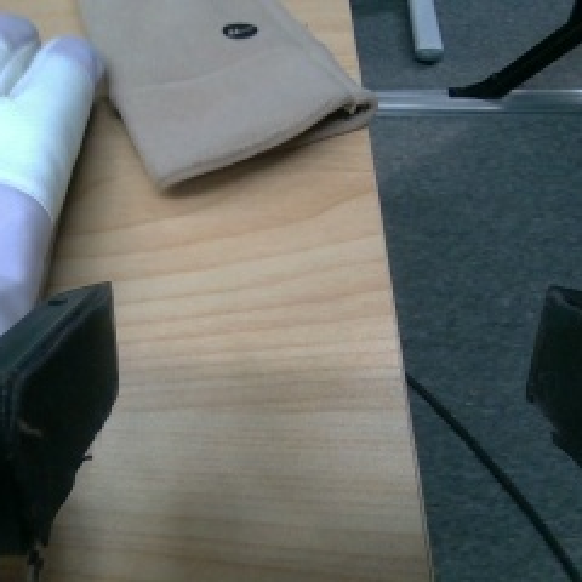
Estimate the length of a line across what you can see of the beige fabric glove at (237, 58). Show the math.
Physical size ≈ 8.7 cm
Endpoints: (110, 97), (312, 36)
Size in pixels = sqrt((312 - 110)^2 + (97 - 36)^2) = 211 px
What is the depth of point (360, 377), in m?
0.131
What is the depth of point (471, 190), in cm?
102.8
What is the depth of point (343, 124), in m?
0.189
